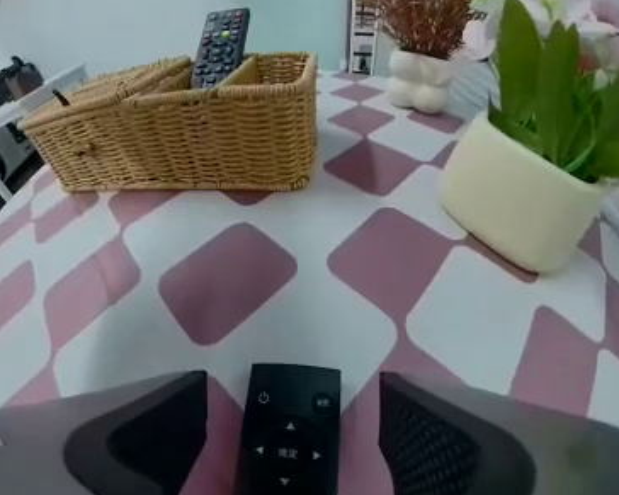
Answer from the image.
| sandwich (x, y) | no sandwich in view |
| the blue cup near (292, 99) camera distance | blue cup not visible |
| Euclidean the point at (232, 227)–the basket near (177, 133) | 0.087m |
